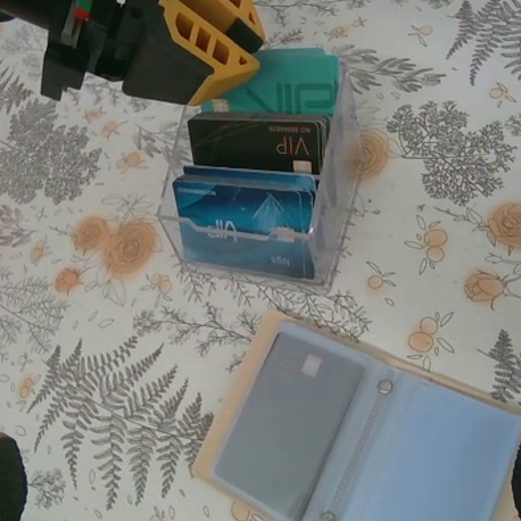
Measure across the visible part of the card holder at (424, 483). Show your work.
Actual size ≈ 14.7 cm
Edges: (222, 406), (492, 515)
Apparent size = √((492 - 222)² + (515 - 406)²) = 291 px
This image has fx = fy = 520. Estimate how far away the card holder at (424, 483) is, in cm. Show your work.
Depth = focal length × actual size / apparent size = 520 × 14.7 / 291 = 26.3 cm
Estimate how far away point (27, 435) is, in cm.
35.2
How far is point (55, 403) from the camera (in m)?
0.35
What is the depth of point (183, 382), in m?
0.32
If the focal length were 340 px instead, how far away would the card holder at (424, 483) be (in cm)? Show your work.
Depth = focal length × actual size / apparent size = 340 × 14.7 / 291 = 17.2 cm
